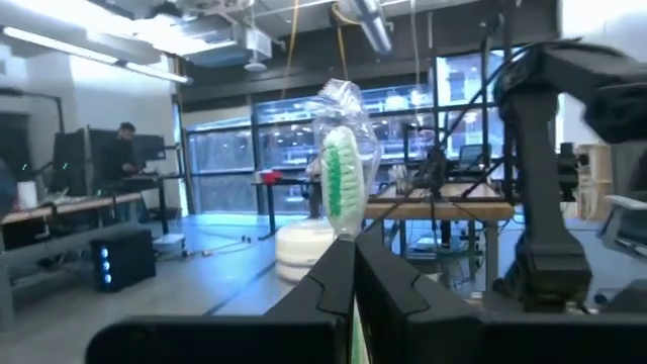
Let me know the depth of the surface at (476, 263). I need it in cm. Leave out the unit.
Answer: 275.1
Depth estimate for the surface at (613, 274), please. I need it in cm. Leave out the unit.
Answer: 247.6
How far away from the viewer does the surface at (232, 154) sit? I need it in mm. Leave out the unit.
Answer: 5084
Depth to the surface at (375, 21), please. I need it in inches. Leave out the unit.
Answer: 117.2
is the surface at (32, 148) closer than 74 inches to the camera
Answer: No
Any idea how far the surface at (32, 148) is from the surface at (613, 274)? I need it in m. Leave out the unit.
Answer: 5.503
